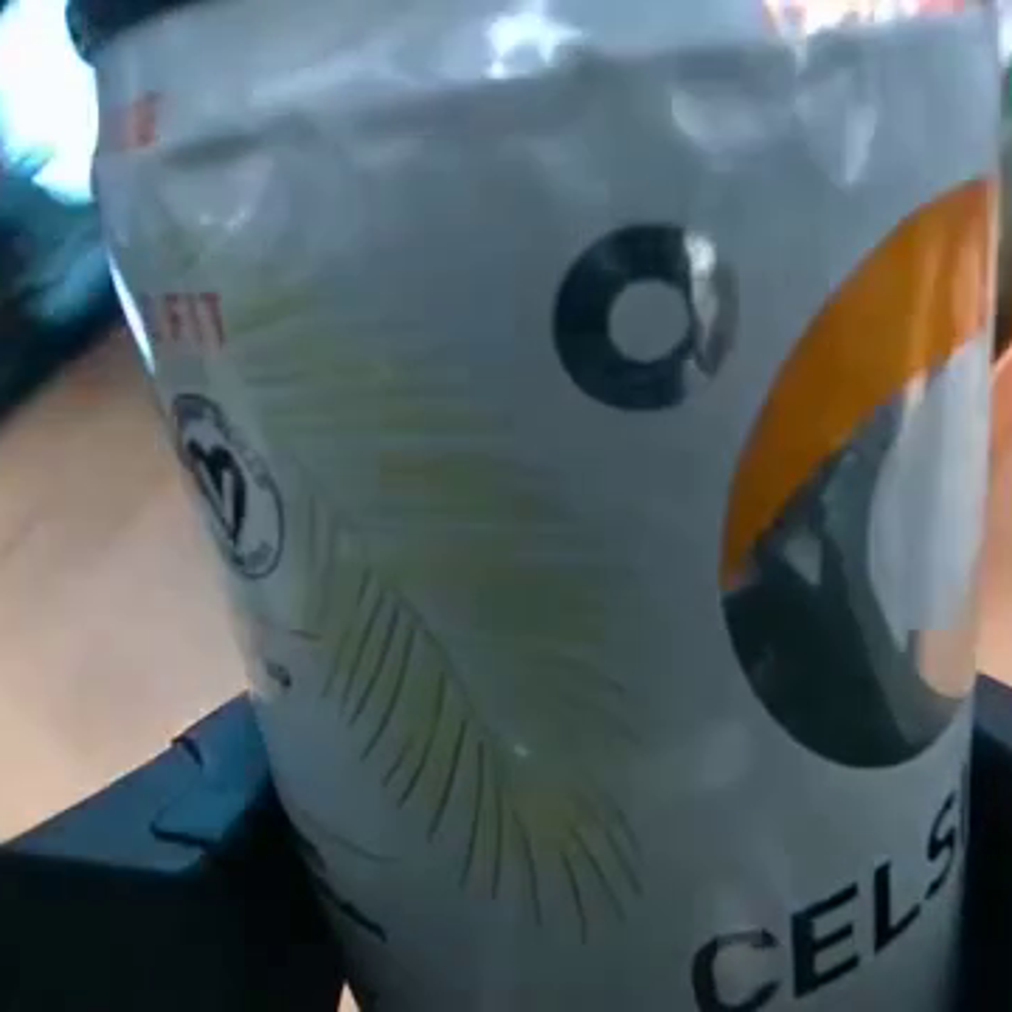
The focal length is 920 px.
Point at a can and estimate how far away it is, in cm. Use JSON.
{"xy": [555, 251], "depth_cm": 5.1}
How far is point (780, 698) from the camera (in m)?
0.06
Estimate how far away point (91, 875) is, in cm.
4.7
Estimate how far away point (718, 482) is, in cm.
5.6
